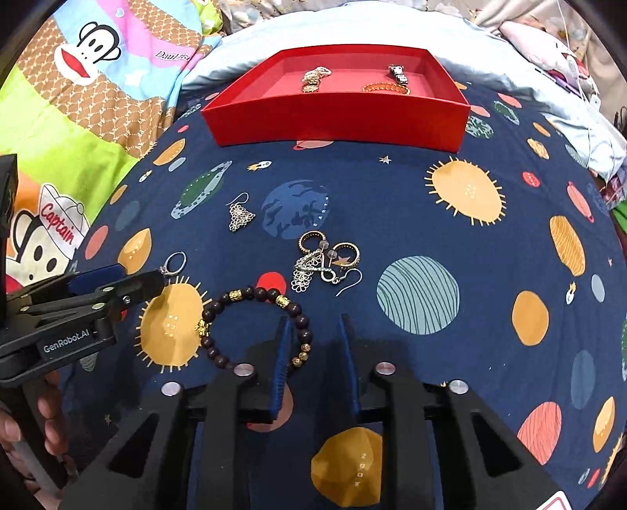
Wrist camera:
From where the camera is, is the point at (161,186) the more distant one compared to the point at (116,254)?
yes
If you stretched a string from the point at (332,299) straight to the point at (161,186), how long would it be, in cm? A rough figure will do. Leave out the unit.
22
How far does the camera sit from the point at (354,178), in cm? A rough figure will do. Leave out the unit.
17
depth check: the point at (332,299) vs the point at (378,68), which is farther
point at (378,68)
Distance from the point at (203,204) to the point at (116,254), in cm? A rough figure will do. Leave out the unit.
11
